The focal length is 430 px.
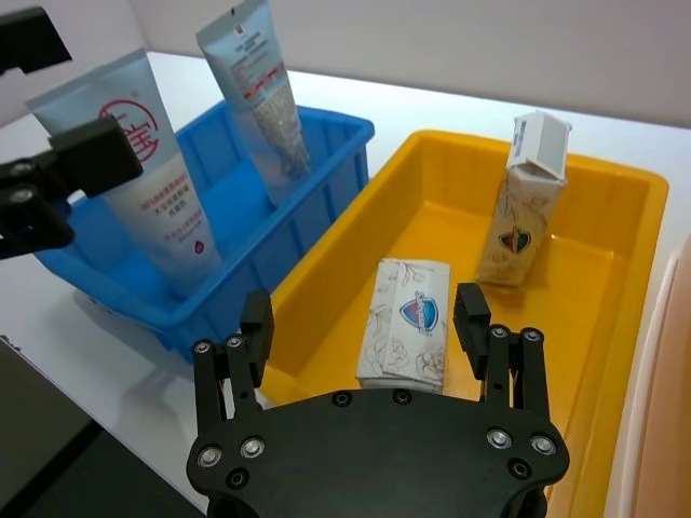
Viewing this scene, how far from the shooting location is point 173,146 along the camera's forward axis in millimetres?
284

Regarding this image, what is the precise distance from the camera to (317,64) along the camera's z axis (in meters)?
0.596

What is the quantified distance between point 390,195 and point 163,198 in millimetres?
163

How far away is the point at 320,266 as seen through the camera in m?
0.270

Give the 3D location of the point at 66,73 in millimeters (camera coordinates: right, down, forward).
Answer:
(-469, -308, 701)

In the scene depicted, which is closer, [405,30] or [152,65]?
[405,30]

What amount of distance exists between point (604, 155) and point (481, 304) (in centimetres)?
31.3

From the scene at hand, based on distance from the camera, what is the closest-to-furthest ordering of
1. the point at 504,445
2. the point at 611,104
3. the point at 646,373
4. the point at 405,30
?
the point at 504,445, the point at 646,373, the point at 611,104, the point at 405,30

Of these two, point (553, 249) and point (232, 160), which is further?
point (232, 160)

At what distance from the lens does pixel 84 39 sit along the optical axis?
2.295 ft

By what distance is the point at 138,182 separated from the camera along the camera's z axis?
0.268m

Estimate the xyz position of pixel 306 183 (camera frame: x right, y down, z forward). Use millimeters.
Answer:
(-31, -56, 320)

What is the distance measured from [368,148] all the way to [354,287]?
201 millimetres

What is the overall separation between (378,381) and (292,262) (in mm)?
184

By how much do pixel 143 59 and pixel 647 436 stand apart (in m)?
0.361

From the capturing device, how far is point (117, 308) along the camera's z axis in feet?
0.862

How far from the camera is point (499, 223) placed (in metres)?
0.265

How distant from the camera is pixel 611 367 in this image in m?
0.192

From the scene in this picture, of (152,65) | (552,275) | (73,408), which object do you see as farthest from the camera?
(73,408)

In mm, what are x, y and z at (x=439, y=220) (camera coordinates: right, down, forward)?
(80, -32, 368)

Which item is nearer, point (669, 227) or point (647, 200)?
point (647, 200)

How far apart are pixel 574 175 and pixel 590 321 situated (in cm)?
10.1

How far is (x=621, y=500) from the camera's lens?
0.688 ft
